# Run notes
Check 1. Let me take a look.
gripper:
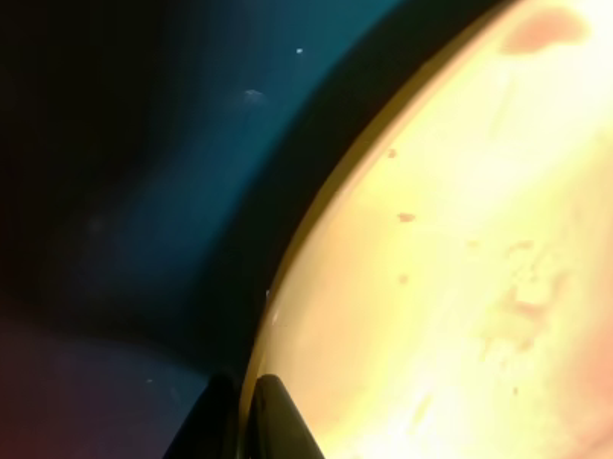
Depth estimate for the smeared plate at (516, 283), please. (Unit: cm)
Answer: 11 cm
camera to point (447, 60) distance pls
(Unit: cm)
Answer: 8 cm
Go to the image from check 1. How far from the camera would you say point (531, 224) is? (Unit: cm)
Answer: 10 cm
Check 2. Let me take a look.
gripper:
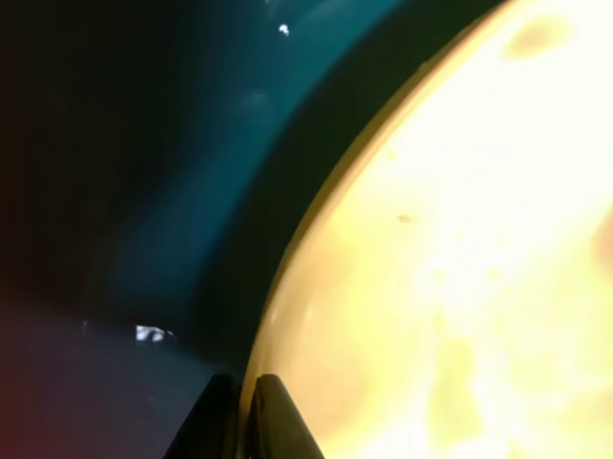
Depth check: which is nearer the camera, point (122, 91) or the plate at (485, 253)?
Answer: point (122, 91)
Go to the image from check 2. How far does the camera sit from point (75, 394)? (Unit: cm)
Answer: 10 cm
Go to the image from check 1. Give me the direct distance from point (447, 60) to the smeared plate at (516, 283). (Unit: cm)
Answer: 5 cm
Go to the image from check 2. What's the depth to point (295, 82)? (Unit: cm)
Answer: 8 cm
